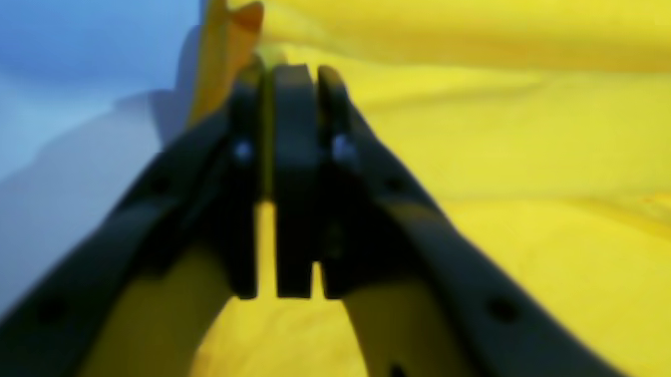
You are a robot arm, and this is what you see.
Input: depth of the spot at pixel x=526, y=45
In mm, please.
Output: 212 mm
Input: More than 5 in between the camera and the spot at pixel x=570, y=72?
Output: yes
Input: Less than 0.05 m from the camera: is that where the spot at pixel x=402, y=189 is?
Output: no
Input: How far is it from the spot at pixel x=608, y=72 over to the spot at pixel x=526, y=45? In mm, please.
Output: 40 mm
